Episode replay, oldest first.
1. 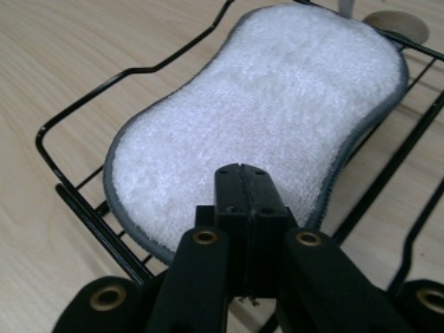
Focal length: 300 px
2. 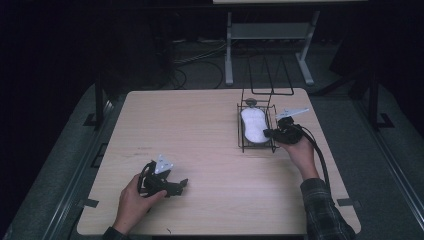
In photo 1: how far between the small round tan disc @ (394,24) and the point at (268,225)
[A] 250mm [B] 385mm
[A]
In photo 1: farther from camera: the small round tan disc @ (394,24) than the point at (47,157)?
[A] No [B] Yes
[B]
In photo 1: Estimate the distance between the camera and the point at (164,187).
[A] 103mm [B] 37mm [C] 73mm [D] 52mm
[A]
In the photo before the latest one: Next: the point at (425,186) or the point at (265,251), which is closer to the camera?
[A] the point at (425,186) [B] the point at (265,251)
[B]
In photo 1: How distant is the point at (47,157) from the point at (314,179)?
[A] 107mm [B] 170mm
[B]
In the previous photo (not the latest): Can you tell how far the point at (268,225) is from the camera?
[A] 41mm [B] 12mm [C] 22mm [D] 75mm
[D]
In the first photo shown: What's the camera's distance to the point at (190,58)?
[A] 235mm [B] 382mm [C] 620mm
[A]
